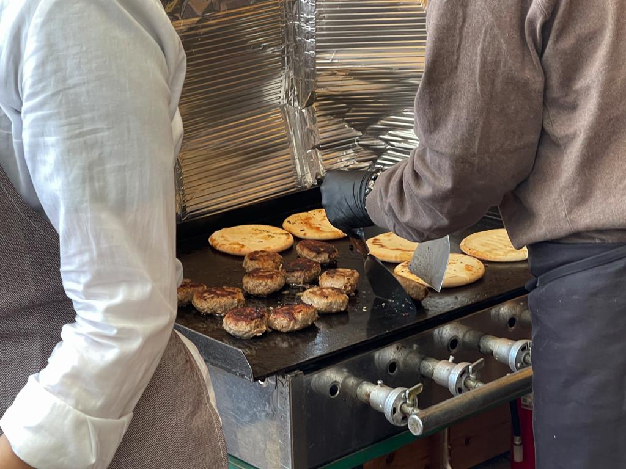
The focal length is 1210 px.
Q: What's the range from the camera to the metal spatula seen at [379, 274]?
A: around 2.14 m
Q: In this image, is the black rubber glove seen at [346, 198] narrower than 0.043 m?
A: no
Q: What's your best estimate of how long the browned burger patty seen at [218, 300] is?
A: around 0.09 m
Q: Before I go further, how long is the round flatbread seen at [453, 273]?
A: around 0.17 m
